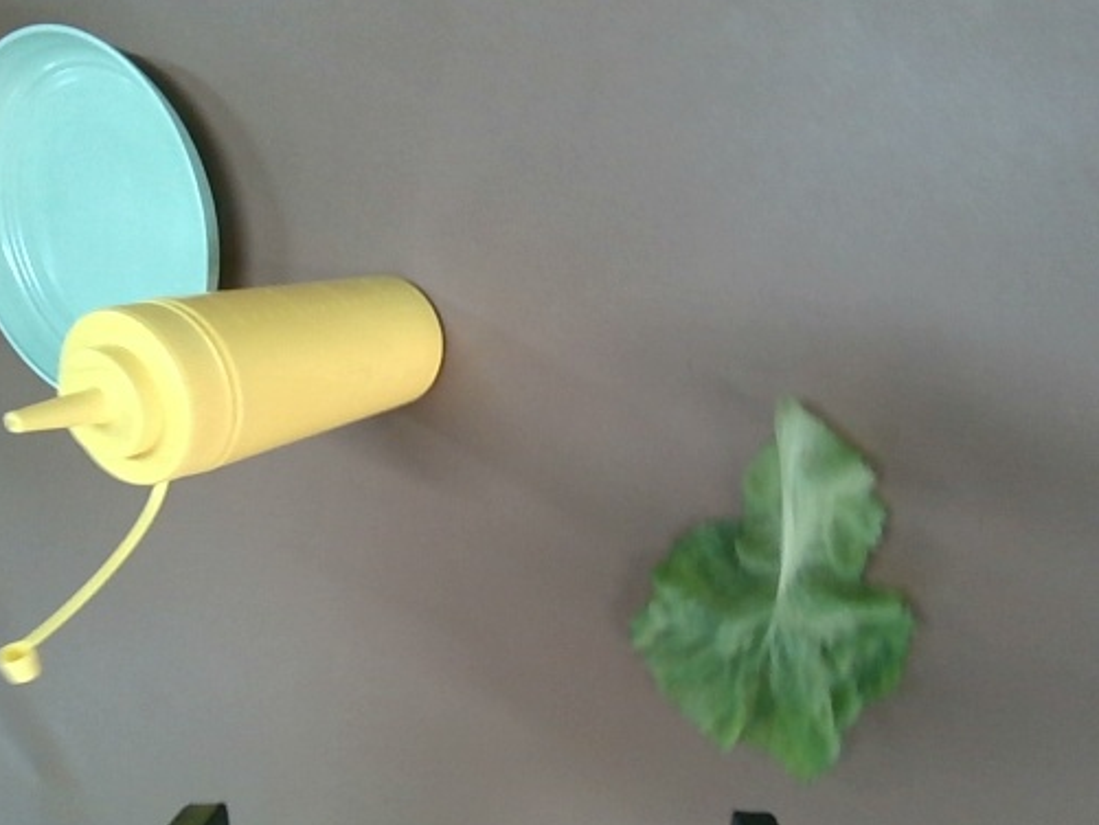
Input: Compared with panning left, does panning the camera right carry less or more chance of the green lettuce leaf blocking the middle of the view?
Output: More.
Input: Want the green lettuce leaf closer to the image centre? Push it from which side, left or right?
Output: Right.
